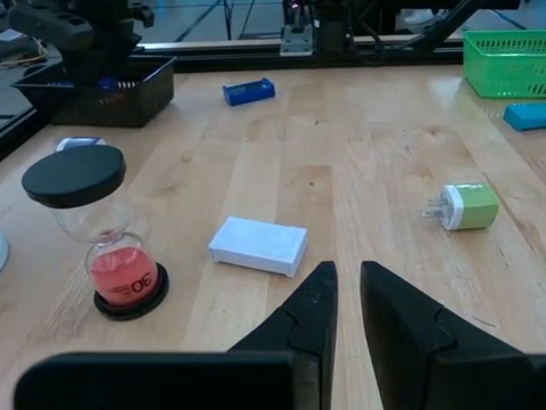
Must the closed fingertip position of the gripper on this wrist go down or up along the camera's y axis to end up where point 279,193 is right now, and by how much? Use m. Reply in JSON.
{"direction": "up", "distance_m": 0.031}

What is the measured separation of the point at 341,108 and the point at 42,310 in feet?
1.171

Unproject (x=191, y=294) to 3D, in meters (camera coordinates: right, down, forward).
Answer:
(-0.052, 0.058, 0.246)

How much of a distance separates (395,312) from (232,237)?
7.73 inches

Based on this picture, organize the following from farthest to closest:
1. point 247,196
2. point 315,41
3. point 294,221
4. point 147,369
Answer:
1. point 315,41
2. point 247,196
3. point 294,221
4. point 147,369

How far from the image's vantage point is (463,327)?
0.206 feet

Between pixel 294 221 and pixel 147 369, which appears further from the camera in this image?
pixel 294 221

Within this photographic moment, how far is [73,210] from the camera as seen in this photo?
0.186 m

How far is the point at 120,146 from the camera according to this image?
420mm

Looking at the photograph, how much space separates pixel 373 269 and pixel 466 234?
7.99 inches

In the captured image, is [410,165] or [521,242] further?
[410,165]

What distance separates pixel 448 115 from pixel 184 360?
0.447 metres

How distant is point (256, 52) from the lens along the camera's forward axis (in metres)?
0.603

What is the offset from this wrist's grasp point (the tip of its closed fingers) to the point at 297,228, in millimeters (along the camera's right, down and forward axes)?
(-4, -4, 154)

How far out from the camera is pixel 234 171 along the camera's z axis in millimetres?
359

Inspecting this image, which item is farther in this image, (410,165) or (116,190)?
(410,165)

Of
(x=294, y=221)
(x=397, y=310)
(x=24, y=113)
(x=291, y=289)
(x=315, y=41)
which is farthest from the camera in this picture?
(x=315, y=41)

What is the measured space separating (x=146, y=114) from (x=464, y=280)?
15.21 inches

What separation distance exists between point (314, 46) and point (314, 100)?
0.510ft

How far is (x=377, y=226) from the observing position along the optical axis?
27.8 centimetres

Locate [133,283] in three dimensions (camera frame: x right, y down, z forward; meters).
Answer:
(-0.083, 0.047, 0.229)

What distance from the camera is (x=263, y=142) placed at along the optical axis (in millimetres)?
397

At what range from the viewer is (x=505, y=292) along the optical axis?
8.55 inches

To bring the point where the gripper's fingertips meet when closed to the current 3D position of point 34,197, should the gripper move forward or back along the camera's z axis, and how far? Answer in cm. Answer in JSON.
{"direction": "forward", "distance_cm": 7.2}

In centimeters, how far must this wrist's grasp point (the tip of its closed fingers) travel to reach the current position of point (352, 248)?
15.8

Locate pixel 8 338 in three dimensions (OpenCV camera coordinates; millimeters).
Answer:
(-157, 80, 235)

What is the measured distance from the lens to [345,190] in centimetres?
31.7
